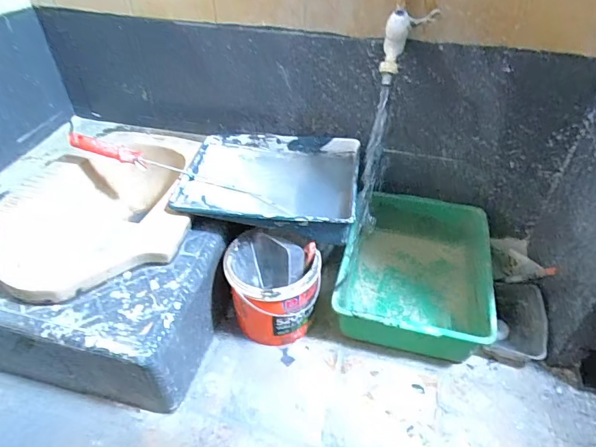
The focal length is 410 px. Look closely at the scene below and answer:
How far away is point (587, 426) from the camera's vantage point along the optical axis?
743 mm

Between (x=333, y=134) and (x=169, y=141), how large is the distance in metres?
0.40

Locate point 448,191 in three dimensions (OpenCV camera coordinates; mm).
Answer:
(367, -78, 1014)

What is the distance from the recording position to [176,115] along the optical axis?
1082mm

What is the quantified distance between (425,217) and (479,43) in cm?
41.2

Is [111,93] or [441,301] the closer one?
[441,301]

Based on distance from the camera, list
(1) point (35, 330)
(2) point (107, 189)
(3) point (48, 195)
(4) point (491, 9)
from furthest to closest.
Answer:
(2) point (107, 189), (3) point (48, 195), (4) point (491, 9), (1) point (35, 330)

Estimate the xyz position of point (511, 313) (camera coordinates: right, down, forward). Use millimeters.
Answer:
(461, 194, 894)

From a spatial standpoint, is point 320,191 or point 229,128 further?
point 229,128

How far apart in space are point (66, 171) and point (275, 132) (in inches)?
19.19

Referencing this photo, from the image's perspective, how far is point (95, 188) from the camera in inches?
38.71

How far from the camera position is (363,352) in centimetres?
85.3

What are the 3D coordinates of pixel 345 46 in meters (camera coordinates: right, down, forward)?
(0.097, -0.364, 0.850)

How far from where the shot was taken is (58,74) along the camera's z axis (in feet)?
3.49

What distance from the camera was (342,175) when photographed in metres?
0.92

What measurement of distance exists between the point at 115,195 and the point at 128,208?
0.05 m

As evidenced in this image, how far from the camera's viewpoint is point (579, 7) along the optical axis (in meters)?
0.74

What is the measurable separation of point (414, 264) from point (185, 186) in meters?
0.58

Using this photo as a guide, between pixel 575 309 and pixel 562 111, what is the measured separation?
1.313 ft

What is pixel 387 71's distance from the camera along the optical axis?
2.410 feet

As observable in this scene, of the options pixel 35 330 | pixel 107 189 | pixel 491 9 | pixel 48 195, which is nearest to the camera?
pixel 35 330

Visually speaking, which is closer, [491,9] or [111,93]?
[491,9]

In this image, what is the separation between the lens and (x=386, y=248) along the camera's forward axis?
1047 millimetres
